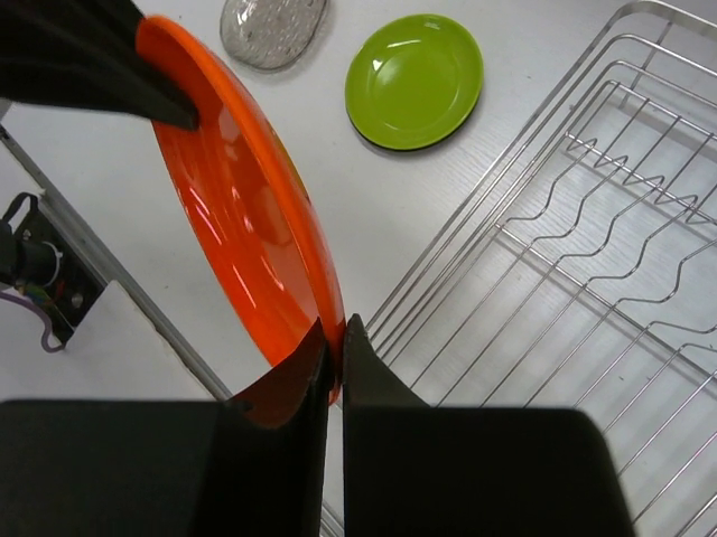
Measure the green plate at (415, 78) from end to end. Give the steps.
Physical span ≈ 15.2 cm
Opposite edges: (372, 141), (456, 24)
Apparent span = sqrt((456 - 372)^2 + (141 - 24)^2) = 144 px
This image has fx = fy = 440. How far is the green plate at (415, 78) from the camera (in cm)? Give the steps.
Depth = focal length * physical span / apparent span = 440 * 15.2 / 144 = 46.4 cm
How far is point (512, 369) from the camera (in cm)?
42.7
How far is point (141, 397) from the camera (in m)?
0.559
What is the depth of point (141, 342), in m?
0.569
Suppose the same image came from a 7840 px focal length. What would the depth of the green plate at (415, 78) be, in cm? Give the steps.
Depth = focal length * physical span / apparent span = 7840 * 15.2 / 144 = 827.6 cm
